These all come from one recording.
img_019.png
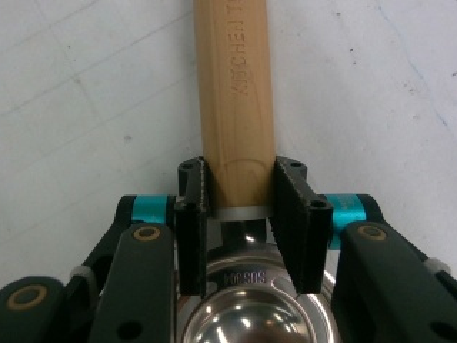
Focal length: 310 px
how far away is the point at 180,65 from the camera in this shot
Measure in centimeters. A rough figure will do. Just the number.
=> 11
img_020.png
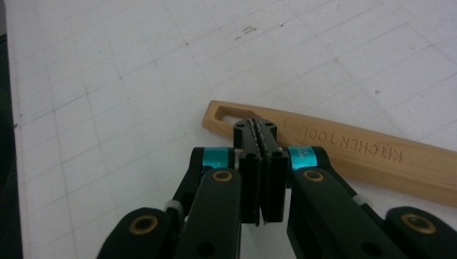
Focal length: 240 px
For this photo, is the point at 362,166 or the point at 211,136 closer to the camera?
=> point at 362,166
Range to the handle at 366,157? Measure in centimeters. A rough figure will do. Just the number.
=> 10
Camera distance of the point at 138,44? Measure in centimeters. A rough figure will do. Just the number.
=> 16
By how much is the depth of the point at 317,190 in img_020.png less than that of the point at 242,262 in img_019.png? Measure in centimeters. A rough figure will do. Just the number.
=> 3
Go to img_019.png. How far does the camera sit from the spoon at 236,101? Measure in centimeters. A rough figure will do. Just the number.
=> 8
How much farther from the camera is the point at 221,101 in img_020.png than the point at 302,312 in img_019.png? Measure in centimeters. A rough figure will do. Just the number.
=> 4
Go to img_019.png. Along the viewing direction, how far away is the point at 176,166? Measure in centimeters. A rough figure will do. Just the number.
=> 11
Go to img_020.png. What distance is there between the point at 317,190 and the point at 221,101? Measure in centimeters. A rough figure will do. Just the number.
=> 8
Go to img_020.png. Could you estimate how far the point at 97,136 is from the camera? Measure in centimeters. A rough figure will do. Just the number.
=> 14
